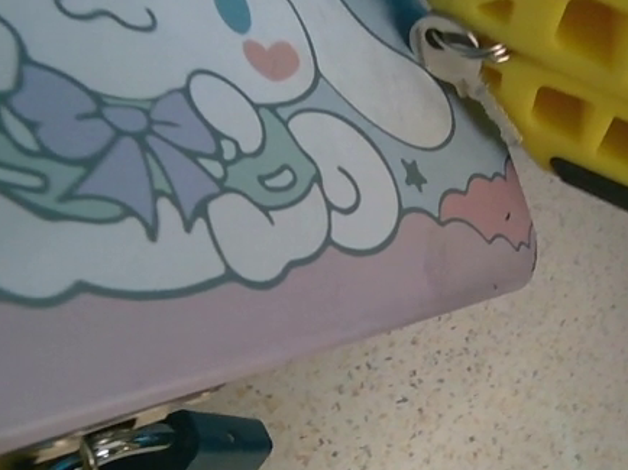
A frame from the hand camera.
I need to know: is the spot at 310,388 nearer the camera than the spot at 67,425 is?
No.

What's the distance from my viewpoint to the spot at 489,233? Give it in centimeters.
9.7

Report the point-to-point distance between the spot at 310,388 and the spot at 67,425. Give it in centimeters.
11.7

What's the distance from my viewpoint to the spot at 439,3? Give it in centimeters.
9.2

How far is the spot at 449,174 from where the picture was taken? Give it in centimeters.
9.4

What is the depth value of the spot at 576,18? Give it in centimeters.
8.2

